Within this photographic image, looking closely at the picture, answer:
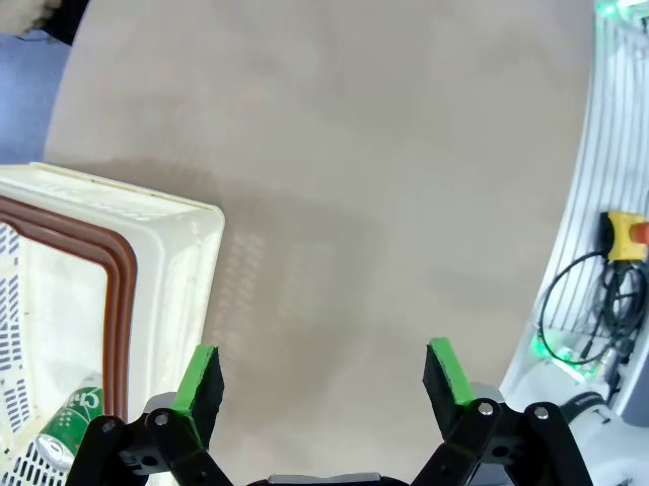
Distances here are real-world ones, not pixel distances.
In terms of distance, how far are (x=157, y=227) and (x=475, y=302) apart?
32.8 cm

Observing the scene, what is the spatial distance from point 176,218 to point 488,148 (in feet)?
0.998

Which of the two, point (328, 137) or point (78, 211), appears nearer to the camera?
point (78, 211)

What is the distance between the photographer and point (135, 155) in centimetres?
33.4

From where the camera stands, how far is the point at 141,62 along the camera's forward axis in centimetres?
31.5

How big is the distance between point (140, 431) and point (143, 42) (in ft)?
1.230

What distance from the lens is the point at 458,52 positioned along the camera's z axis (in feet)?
1.066

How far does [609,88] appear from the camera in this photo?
0.462 metres

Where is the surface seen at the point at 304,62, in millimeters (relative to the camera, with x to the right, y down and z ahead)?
(-17, -182, 324)

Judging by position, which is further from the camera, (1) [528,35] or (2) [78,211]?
(1) [528,35]

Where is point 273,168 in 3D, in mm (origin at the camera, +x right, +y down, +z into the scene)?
(-47, -78, 344)

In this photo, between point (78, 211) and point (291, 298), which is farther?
point (291, 298)

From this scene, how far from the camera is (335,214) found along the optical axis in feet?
1.163

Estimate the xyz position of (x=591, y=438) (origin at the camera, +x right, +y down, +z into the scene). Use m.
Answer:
(0.362, 0.255, 0.351)

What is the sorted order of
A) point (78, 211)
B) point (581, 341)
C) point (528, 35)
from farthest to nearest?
point (581, 341) > point (528, 35) > point (78, 211)

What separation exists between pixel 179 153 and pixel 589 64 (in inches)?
19.34

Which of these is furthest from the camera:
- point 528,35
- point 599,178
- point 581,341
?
point 581,341

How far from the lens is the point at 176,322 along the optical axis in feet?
0.883

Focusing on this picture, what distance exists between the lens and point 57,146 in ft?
1.069

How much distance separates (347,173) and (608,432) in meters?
0.484

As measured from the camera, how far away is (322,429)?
0.405 m

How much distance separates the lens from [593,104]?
46.7 cm

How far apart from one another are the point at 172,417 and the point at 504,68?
41.5 centimetres
